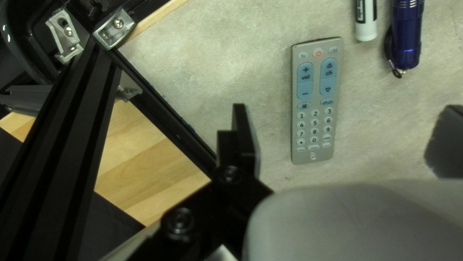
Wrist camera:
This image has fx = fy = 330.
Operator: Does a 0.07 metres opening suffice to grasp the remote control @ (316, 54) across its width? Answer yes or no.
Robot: yes
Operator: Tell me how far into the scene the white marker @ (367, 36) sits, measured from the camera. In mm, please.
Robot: about 304 millimetres
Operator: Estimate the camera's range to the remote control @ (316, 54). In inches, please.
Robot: about 12.1 inches
